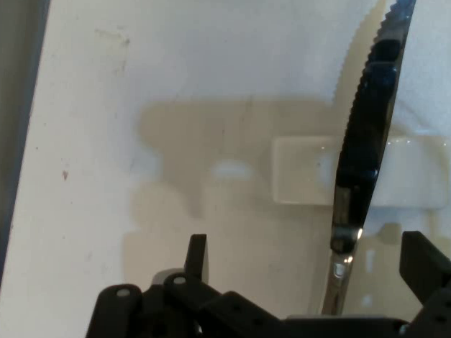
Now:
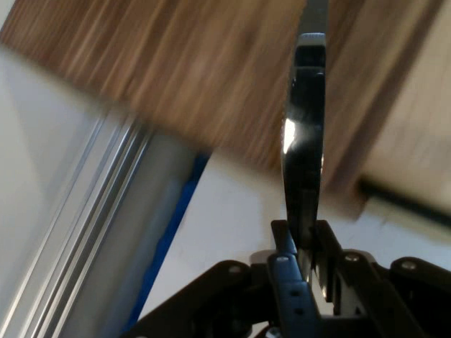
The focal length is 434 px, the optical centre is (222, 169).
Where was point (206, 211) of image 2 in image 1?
out of view
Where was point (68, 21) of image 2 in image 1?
out of view
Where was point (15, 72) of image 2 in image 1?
out of view
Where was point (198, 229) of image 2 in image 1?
out of view
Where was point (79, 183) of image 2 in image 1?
out of view
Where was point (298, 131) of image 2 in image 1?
moved
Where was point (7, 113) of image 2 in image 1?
out of view
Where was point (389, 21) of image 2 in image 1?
out of view
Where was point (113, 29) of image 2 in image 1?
out of view
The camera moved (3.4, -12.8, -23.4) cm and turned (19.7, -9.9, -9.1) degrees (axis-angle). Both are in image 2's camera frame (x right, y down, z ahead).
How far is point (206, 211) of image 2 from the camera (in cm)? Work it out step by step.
Same point in image 1: out of view, so can't triangulate
Depth ≈ 48.4 cm
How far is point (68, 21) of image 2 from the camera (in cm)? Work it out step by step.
Same point in image 1: out of view, so can't triangulate
Depth ≈ 44.6 cm
